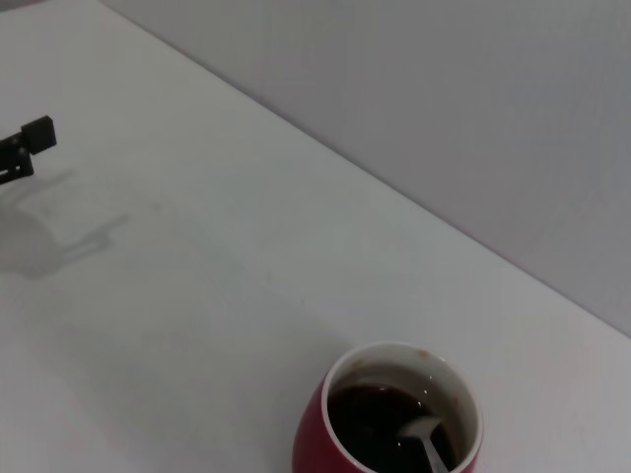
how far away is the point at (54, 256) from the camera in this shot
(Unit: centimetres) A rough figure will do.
42
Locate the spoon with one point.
(424, 436)
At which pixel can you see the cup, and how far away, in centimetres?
(393, 423), 33 cm
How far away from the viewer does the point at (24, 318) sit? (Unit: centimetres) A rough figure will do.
39
